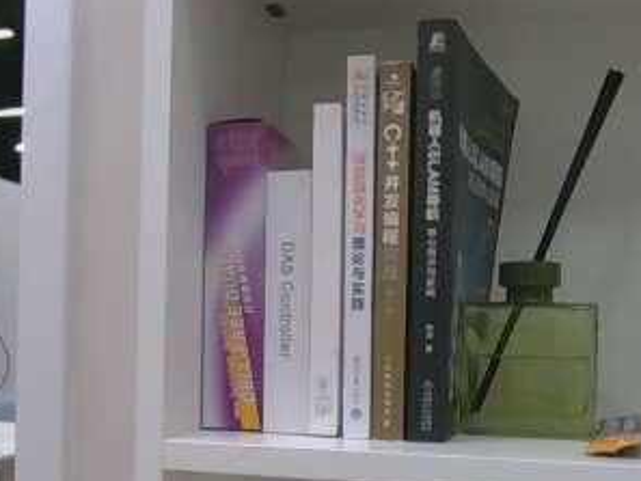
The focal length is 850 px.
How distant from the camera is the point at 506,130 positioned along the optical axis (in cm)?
67.8

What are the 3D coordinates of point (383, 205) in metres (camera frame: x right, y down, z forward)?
(0.038, -0.020, 0.528)

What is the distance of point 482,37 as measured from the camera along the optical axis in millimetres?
716

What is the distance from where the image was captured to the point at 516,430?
1.817 feet

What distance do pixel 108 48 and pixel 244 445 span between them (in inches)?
18.31

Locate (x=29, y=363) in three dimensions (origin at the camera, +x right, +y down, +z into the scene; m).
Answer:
(-0.273, 0.115, 0.779)

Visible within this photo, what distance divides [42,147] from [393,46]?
1.100 feet

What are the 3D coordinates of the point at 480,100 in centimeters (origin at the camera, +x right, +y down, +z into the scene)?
(10.9, -9.5, 60.4)

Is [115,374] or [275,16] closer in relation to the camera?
[275,16]

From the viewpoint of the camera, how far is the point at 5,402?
171.49 inches

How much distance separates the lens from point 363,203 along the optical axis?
53.2 cm

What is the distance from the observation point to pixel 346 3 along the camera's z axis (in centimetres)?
69.0

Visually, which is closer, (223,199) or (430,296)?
(430,296)

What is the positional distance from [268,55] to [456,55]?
210 millimetres

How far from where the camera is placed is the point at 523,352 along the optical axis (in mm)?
558

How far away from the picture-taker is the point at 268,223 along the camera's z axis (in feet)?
1.810

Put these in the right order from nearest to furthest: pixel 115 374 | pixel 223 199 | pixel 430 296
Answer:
pixel 430 296
pixel 223 199
pixel 115 374

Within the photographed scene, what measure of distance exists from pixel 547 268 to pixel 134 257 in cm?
38.1

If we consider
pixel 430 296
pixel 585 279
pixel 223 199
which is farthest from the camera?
pixel 585 279

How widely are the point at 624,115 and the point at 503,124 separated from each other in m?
0.097

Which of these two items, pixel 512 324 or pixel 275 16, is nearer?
pixel 512 324

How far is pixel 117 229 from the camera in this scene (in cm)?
78.3

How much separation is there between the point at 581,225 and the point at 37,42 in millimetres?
517
